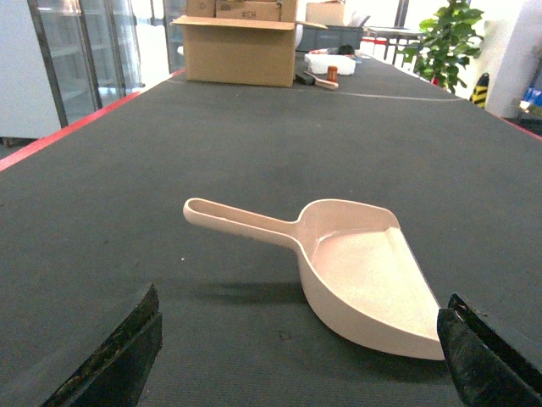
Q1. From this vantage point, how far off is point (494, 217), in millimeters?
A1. 558

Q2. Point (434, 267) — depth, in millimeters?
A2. 440

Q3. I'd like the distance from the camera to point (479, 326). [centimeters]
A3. 8.4

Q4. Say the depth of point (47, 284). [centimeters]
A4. 38.6

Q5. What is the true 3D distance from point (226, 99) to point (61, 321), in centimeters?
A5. 112.6

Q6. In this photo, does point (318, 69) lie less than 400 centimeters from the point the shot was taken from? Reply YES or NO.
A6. YES.

